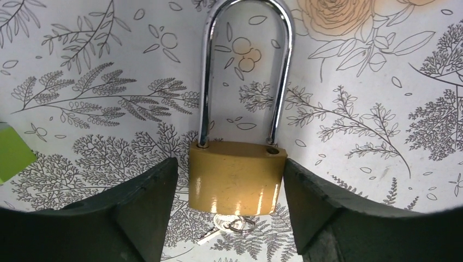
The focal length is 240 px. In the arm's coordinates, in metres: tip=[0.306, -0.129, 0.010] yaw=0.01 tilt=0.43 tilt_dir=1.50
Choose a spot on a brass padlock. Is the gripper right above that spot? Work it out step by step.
Brass padlock: pixel (237, 168)
Going straight down, the gripper lands at: (229, 163)
Gap right in the picture ≈ 0.004 m
Gap up in the picture ≈ 0.006 m (measured in the arm's xy plane; from this camera angle, the point appears below the landing spot)
Picture right, in the arm's axes = (cos(yaw), sin(yaw)) = (cos(0.01), sin(0.01)) = (1.000, 0.010)
Picture up, in the arm's axes = (-sin(yaw), cos(yaw)) = (-0.010, 1.000)
Move = gap right × picture right + gap up × picture up = 0.004 × (1.000, 0.010) + 0.006 × (-0.010, 1.000) = (0.004, 0.006) m
Target = tip + move = (0.306, -0.129) + (0.004, 0.006) = (0.310, -0.123) m
Distance to move = √(0.004² + 0.006²) = 0.007 m
Lined up (within 0.02 m)? 0.007 < 0.02, so yes
